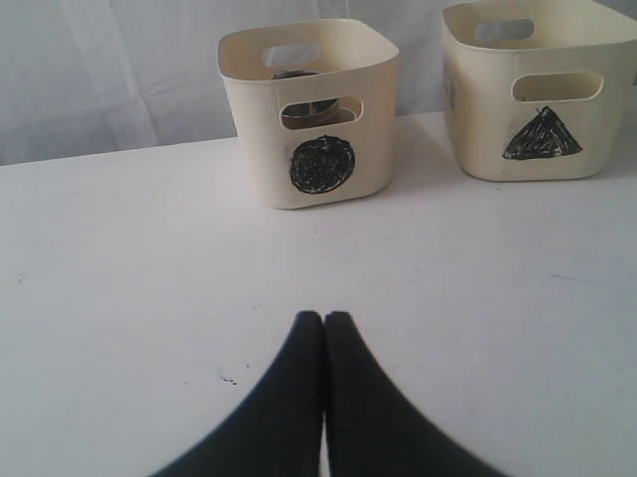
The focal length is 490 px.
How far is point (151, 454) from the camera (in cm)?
29.4
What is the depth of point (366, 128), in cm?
47.9
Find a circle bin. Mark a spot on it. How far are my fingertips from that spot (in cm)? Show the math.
Where the fingertips would meet: at (323, 346), depth: about 12.0 cm
Circle bin: at (306, 163), depth: about 48.6 cm
Forward = object depth - fingertip depth = 48.6 - 12.0 = 36.6 cm
Right of the fingertips: about -1.2 cm
Down from the fingertips: about -8.5 cm
Distance = sqrt(forward^2 + right^2 + down^2) = sqrt(36.6^2 + (-1.2)^2 + (-8.5)^2) = 37.6 cm
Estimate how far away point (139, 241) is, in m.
0.503
